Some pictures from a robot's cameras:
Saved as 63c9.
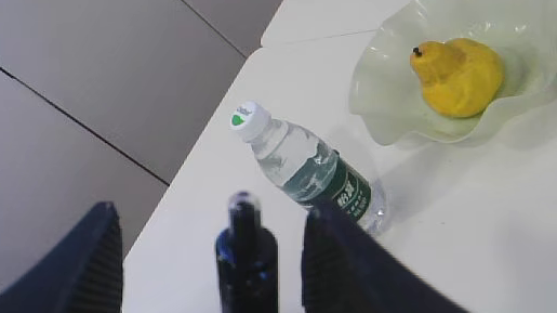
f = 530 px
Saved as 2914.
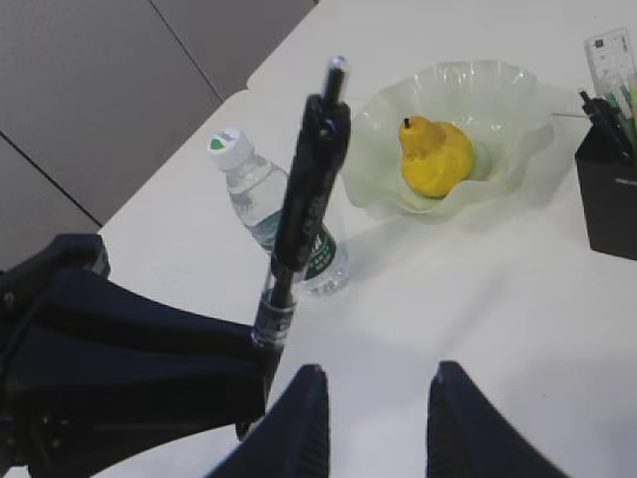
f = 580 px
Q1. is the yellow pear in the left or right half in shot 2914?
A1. right

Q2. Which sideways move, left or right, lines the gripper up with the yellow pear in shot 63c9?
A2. right

